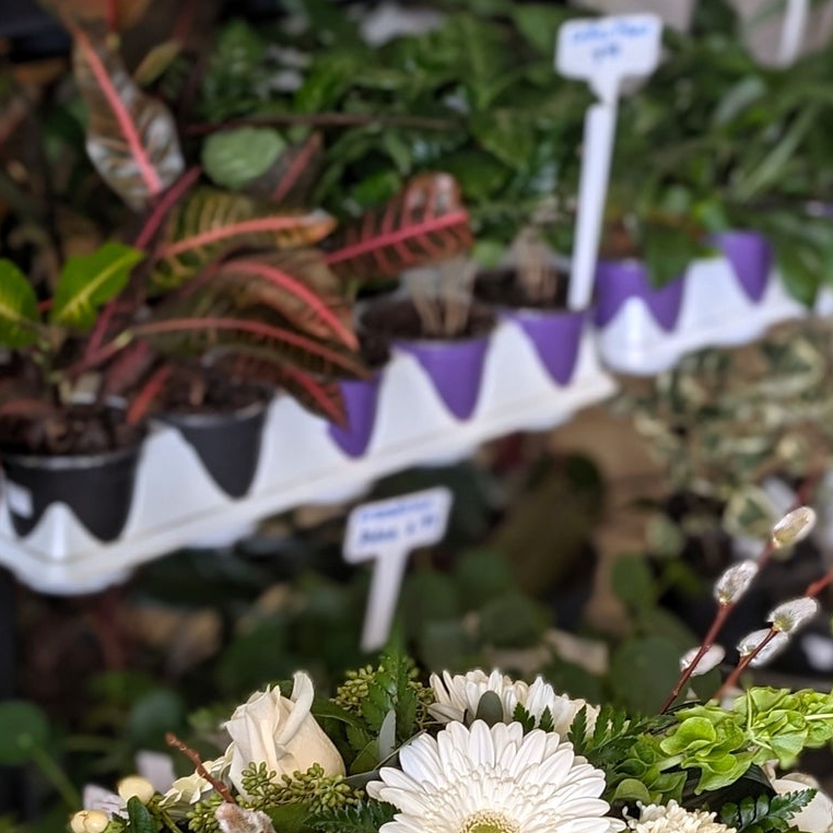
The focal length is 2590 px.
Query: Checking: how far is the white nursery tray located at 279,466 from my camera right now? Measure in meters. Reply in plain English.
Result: Seen from the camera, the white nursery tray located at 279,466 lies at a depth of 1.69 m.
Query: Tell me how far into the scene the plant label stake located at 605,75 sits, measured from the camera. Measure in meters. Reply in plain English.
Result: The plant label stake located at 605,75 sits 1.70 m from the camera.
